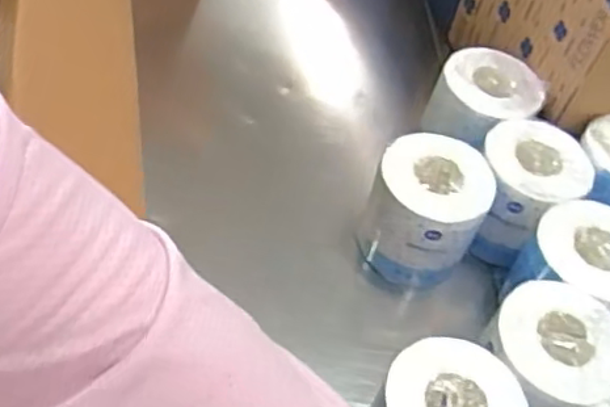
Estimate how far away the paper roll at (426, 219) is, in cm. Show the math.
Opposite edges: (451, 137), (401, 287)
True size ≈ 15.0 cm
Size in the image = √((451 − 401)² + (287 − 137)²) = 158 px
Focal length ≈ 750 px
Distance from the camera = focal length × true size ÷ size in the image = 750 × 15.0 ÷ 158 = 71.2 cm
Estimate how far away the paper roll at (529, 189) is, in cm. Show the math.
Opposite edges: (508, 120), (508, 266)
True size ≈ 14.2 cm
Size in the image = 266 − 120 = 146 px
Distance from the camera = focal length × true size ÷ size in the image = 750 × 14.2 ÷ 146 = 72.9 cm
